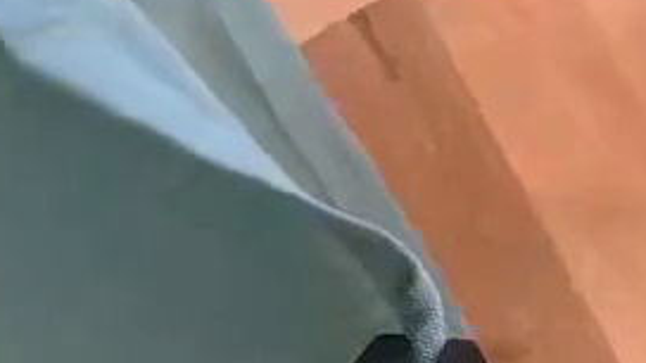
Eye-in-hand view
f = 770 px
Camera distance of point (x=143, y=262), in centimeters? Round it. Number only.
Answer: 18
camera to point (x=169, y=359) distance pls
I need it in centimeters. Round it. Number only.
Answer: 18
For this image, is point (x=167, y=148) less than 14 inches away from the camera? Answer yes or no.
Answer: yes
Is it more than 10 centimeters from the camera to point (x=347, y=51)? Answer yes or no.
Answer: yes
